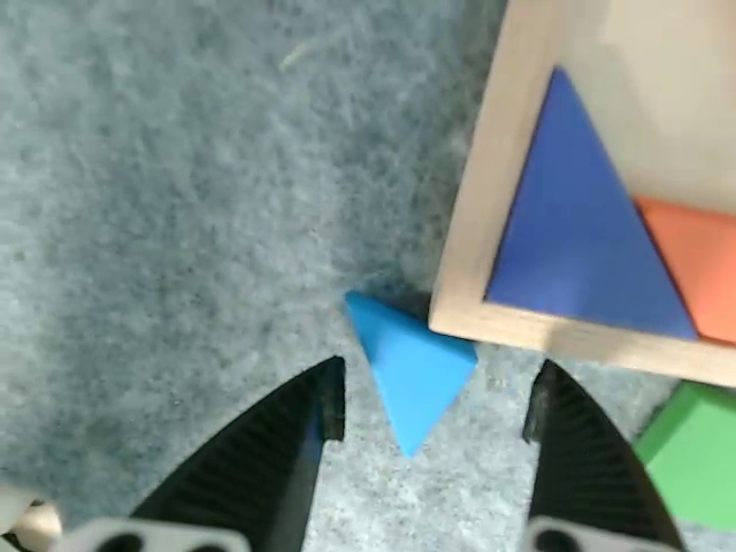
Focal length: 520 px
In this photo, of the surface at (398, 405) and the surface at (320, 22), the one closer to the camera is the surface at (320, 22).
The picture puts the surface at (189, 309) at a depth of 12.7 cm.
The surface at (327, 212) lies at a distance from the surface at (7, 421) of about 11.0 cm.
In terms of distance to the camera, between the surface at (327, 212) and the surface at (7, 421) the larger belongs to the surface at (7, 421).
The camera depth at the surface at (416, 414) is 12.8 cm.
